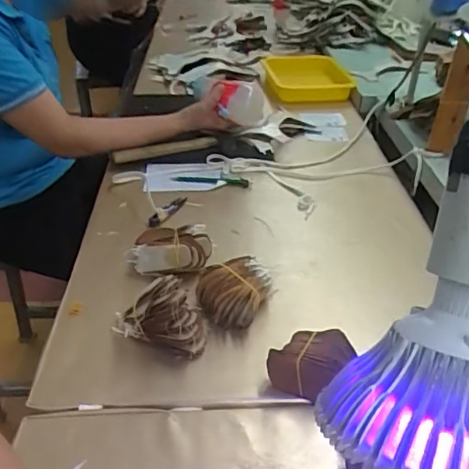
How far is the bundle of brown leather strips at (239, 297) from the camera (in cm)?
63.1
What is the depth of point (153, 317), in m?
0.556
